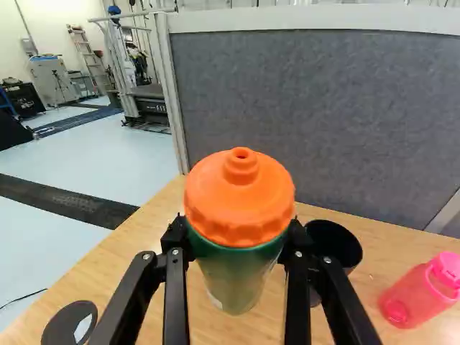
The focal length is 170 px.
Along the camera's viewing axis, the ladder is 526.3 centimeters out.
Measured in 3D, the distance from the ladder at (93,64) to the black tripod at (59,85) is 165.2 centimeters.
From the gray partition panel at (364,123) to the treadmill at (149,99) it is 304.1 centimeters.
